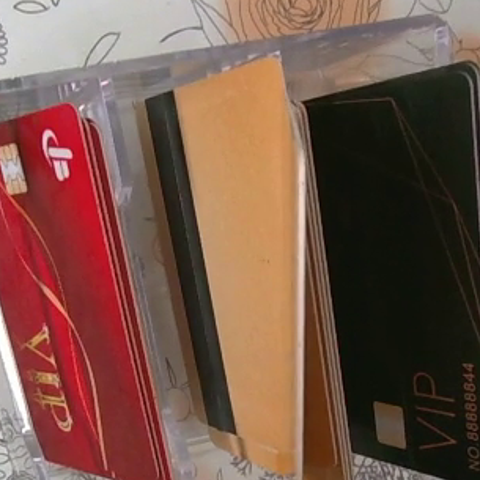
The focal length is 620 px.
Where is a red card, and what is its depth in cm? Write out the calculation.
Pixel: (52, 238)
Edges: (22, 117), (111, 478)
Size in the image = sqrt((111 - 22)**2 + (478 - 117)**2) = 372 px
True size ~ 8.6 cm
Depth = focal length * true size / size in the image = 620 * 8.6 / 372 = 14.3 cm
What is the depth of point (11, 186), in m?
0.138
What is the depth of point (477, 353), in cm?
12.3
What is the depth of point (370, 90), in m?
0.122
